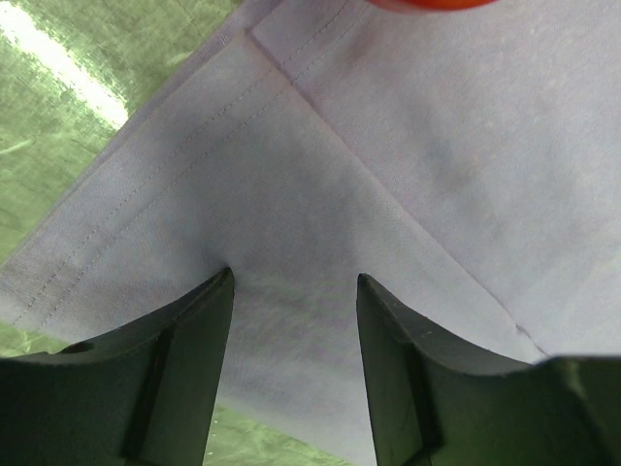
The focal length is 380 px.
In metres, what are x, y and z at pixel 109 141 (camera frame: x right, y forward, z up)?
(-0.063, 0.119, 0.030)

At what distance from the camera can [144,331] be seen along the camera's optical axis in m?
0.086

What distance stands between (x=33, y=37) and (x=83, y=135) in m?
0.028

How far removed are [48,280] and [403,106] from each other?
5.56 inches

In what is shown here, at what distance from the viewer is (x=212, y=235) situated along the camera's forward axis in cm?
14.3

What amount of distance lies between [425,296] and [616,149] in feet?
0.345

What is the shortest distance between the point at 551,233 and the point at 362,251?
96 mm

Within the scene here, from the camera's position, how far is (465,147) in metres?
0.148

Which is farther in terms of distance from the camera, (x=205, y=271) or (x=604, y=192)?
(x=604, y=192)

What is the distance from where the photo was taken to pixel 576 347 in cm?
23.4

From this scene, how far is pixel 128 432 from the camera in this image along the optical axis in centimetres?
6.8

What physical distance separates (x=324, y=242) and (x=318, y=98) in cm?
5.6

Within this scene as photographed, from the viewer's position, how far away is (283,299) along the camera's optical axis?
0.165 meters

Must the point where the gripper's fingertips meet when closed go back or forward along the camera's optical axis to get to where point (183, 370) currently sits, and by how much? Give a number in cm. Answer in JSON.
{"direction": "back", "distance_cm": 5.5}

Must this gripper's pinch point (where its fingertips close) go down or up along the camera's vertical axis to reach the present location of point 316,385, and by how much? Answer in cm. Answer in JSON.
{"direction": "down", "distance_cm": 6.0}

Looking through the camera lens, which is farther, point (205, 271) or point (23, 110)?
point (205, 271)

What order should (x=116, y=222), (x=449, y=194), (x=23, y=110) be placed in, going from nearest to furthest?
(x=23, y=110), (x=116, y=222), (x=449, y=194)

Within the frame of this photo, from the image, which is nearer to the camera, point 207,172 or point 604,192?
point 207,172

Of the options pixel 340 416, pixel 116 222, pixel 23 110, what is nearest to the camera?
pixel 23 110

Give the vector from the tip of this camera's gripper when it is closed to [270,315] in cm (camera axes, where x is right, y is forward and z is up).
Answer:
(-1.1, 1.8, -1.7)

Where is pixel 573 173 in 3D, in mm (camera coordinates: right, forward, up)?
(117, 166, 27)

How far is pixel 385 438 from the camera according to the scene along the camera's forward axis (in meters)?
0.093

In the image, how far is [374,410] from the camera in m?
0.109

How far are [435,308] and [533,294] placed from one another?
58 millimetres

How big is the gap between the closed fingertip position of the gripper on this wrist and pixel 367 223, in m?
0.038

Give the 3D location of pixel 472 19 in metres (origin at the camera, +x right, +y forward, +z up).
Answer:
(0.055, 0.126, 0.072)

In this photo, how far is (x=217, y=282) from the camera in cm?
12.9
